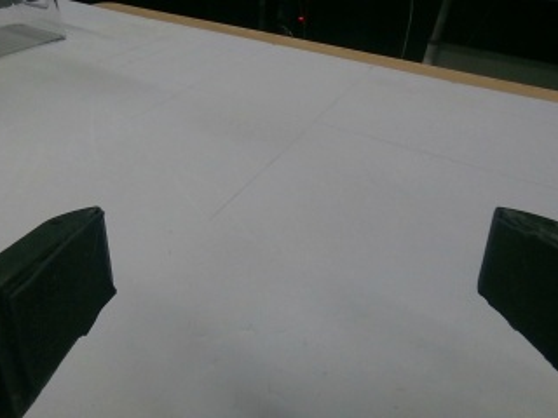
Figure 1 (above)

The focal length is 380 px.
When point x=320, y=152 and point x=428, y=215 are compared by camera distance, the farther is point x=320, y=152.
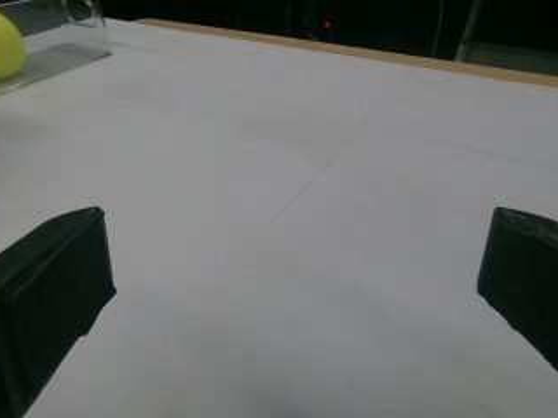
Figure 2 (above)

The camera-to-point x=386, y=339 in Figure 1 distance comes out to 0.154 m.
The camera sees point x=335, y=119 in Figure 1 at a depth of 0.297 m.
